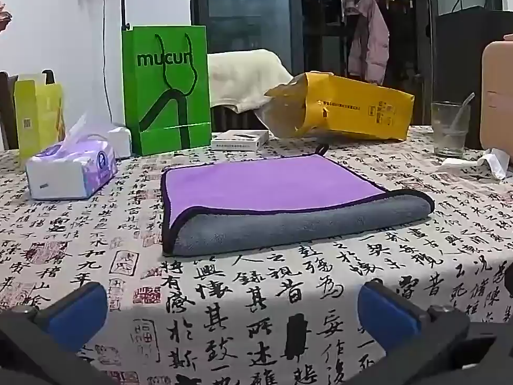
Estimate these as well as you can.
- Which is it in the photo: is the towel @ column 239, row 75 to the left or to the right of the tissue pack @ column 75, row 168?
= right
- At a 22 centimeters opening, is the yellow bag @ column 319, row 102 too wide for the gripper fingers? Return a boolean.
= false
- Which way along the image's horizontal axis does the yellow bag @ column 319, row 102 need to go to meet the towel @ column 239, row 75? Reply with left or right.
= left
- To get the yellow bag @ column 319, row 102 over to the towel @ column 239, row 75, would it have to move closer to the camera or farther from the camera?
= farther
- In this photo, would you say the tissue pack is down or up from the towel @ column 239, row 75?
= down
